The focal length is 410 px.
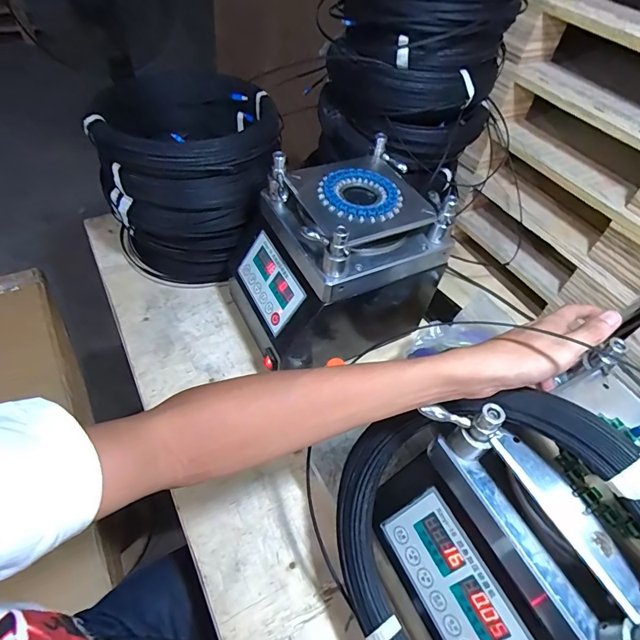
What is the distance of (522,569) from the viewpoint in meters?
0.42

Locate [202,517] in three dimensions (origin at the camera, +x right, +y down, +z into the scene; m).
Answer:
(-0.157, 0.263, 0.551)

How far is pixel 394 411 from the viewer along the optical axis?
1.175ft

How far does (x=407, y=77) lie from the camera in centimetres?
74.4

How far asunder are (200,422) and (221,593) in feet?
1.02

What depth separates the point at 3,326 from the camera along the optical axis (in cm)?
85.6

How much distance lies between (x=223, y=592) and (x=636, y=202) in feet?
2.95

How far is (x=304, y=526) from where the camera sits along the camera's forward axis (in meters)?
0.56

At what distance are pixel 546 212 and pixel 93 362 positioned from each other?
158.8 cm

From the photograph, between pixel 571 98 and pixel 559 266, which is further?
pixel 559 266

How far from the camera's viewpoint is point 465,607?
39.2 centimetres

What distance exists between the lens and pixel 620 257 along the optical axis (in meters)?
0.80

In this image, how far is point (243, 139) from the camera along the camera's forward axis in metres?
0.64

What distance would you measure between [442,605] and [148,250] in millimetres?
722

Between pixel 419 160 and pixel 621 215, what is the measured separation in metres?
0.39

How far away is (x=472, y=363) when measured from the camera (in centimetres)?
34.1

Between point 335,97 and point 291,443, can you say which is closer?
point 291,443

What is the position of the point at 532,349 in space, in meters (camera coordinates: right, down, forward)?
(0.179, 0.025, 0.349)

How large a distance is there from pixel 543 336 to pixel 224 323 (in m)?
0.55

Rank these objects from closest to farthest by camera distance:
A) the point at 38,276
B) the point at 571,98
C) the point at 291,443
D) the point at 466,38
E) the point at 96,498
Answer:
the point at 96,498 → the point at 291,443 → the point at 466,38 → the point at 571,98 → the point at 38,276

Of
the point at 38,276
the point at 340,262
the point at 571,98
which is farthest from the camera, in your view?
the point at 38,276

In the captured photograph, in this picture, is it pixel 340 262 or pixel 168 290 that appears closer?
pixel 340 262

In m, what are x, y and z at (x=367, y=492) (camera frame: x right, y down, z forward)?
(0.052, 0.188, 0.453)
